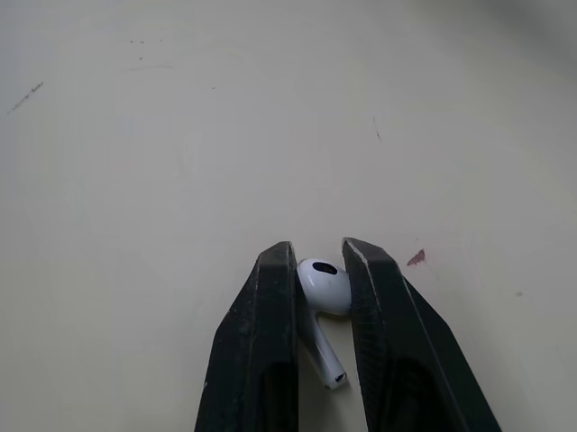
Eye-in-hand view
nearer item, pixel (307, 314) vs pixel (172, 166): pixel (307, 314)
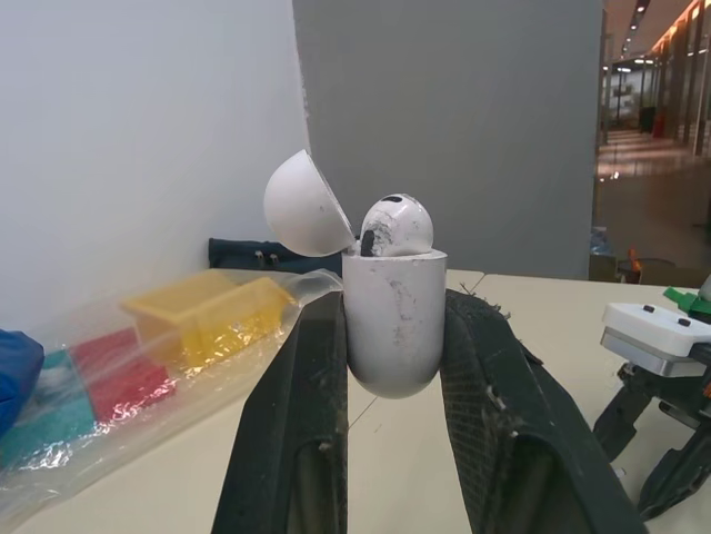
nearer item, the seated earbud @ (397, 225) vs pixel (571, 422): pixel (571, 422)
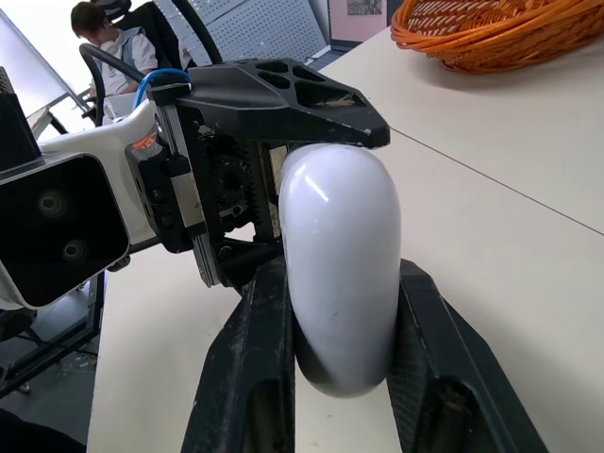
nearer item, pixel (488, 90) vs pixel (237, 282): pixel (237, 282)
